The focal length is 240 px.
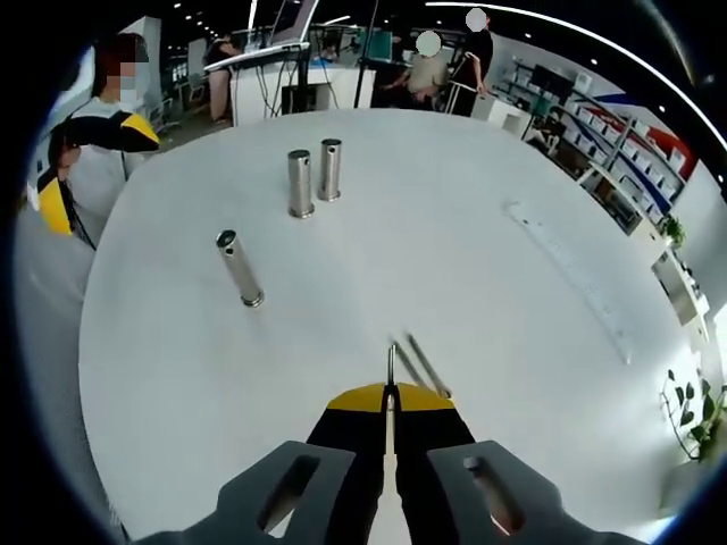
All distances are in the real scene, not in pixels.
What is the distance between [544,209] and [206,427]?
20.96 inches

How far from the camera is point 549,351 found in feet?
0.59

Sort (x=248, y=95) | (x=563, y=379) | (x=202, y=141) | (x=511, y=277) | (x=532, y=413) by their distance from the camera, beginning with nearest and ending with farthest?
(x=532, y=413) < (x=563, y=379) < (x=511, y=277) < (x=202, y=141) < (x=248, y=95)

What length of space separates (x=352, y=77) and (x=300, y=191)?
200.1 cm

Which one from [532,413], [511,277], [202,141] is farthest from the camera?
[202,141]

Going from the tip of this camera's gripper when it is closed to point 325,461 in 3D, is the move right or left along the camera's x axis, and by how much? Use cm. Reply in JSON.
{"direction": "left", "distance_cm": 1.8}

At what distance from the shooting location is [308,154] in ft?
0.59

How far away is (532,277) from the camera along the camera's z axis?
0.765ft

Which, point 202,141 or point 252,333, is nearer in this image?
point 252,333

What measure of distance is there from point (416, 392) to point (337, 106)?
218.7cm

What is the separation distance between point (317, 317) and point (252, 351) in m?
0.05

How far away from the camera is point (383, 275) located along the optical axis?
20.0 centimetres

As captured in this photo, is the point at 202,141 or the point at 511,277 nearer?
the point at 511,277

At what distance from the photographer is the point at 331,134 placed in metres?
0.37

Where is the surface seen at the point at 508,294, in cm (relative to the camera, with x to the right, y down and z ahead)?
(12.6, 1.6, 21.1)

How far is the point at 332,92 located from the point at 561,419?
7.386 ft

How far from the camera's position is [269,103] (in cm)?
135.2

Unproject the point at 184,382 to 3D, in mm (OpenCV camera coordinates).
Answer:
(-136, 73, 115)

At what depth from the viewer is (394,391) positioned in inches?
4.10

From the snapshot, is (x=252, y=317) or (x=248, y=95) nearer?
(x=252, y=317)

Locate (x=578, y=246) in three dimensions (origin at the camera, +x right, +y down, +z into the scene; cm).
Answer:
(34.3, -5.3, 30.7)

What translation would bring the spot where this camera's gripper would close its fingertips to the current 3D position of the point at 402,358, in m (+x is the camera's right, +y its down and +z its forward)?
(0.012, -0.006, 0.034)

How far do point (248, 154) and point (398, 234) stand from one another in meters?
0.27

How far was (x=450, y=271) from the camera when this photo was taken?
0.21 metres

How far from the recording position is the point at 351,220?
0.768 ft

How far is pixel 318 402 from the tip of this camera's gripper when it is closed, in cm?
4.5

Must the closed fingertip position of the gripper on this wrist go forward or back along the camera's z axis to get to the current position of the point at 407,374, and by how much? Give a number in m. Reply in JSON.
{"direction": "forward", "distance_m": 0.028}
